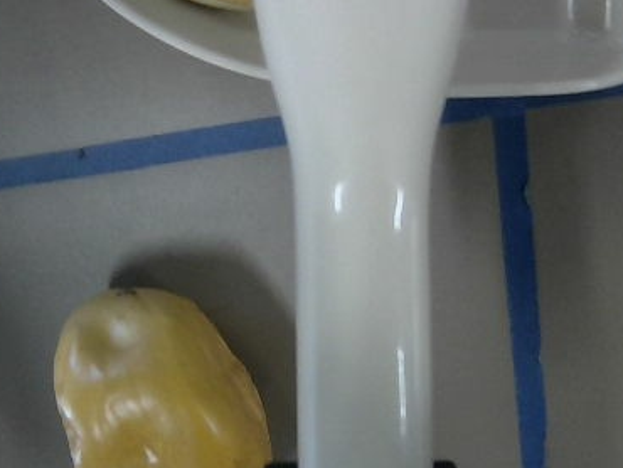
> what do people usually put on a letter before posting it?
a stamp
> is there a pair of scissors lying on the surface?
no, there aren't any
> Tell me the distance from the viewpoint to the white brush handle at pixel column 366, row 160. (in mm) Use a full sentence.
From the lens, the white brush handle at pixel column 366, row 160 is about 120 mm away.
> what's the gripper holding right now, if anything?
it looks like it's holding a glossy white handle-shaped thing.
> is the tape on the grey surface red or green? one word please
blue
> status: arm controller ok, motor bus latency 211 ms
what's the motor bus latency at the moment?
211 ms
